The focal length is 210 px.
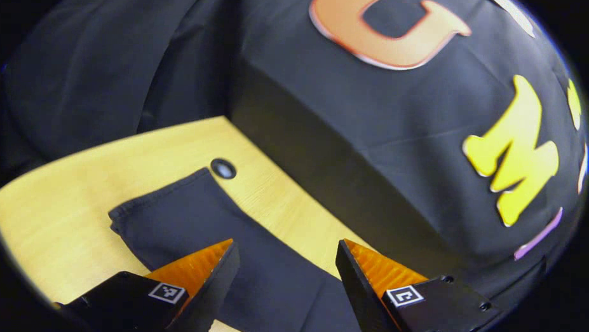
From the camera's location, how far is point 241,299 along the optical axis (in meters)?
0.197

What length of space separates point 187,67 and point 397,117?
0.526 metres

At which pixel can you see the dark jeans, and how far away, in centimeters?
[270,288], 23.6 centimeters

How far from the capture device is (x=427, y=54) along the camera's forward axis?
0.266 meters

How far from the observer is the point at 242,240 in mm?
273

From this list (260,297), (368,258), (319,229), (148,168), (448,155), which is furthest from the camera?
(319,229)

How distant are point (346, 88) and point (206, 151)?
0.979 feet

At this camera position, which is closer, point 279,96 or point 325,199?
point 279,96

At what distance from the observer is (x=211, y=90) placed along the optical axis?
1.544 feet

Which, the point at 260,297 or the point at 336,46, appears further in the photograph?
the point at 336,46

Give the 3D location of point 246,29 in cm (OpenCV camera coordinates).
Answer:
(-10.6, -33.9, 34.1)

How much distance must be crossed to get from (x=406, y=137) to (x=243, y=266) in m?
0.360

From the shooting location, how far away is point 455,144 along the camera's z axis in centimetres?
29.9

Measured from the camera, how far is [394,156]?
0.347m

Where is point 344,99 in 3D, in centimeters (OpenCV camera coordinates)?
(9.1, -13.6, 34.2)

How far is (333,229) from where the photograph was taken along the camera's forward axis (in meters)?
0.438

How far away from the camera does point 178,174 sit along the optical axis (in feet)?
0.938

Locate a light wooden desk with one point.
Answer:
[79,199]

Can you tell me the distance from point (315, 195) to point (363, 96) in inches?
10.59
